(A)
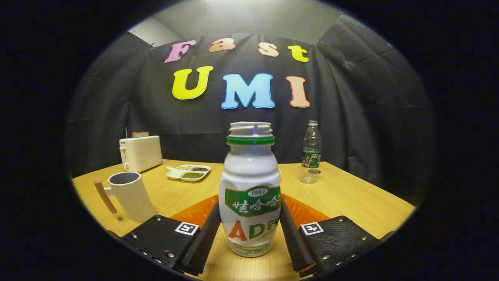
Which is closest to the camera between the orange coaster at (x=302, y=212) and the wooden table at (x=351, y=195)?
orange coaster
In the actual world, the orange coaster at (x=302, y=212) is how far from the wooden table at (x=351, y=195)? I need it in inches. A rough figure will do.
11
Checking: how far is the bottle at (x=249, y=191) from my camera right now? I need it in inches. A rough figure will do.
3
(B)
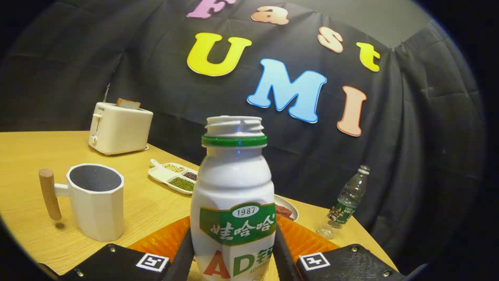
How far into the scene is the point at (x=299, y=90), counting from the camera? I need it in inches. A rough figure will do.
31
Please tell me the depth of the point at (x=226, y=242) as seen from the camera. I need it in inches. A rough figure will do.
3
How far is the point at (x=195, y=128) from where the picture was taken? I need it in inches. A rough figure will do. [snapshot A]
30
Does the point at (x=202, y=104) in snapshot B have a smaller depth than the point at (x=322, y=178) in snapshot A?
nope
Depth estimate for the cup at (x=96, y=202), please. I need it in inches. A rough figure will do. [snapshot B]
4
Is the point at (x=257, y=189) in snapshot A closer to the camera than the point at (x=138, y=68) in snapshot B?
yep
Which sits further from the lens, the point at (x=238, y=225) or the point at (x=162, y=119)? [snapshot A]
point at (x=162, y=119)
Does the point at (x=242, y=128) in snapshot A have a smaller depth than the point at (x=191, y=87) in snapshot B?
yep
